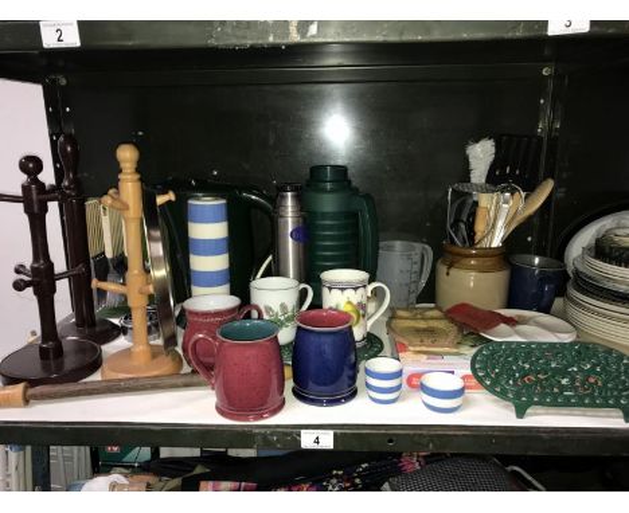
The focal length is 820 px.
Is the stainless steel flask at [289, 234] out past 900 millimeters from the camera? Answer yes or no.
Yes
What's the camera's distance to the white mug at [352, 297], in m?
1.072 meters
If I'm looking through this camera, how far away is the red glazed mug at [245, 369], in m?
0.924 meters
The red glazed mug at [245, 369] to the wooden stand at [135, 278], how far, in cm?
20.6 centimeters
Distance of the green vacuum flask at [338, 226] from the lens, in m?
1.192 meters
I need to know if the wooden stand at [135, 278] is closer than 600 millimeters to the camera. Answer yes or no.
No
